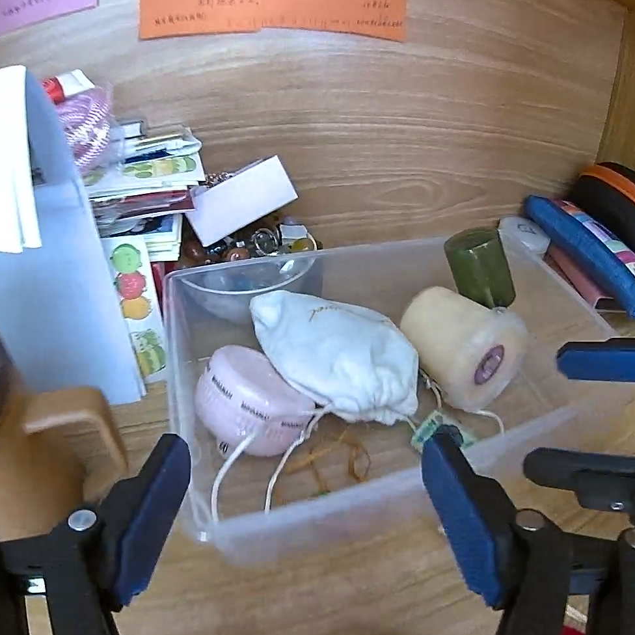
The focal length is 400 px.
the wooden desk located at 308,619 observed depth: 156mm
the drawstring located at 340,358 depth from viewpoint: 201mm
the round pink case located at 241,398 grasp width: 58mm
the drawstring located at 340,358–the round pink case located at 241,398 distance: 54mm
